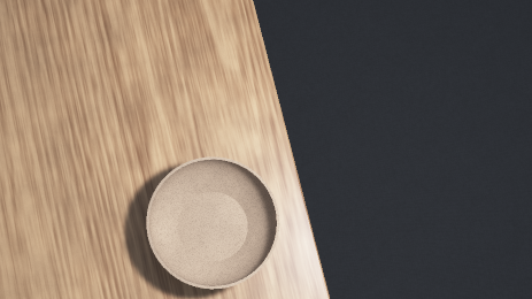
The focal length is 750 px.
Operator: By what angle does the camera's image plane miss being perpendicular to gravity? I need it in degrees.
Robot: 14
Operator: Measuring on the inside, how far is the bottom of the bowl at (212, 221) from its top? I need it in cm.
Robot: 4
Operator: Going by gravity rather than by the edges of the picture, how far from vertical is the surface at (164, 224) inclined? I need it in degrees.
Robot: 49
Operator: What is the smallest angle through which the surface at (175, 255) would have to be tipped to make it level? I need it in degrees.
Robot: 42
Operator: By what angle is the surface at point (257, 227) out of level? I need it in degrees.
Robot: 38
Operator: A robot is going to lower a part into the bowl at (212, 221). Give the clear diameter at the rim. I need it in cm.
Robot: 15
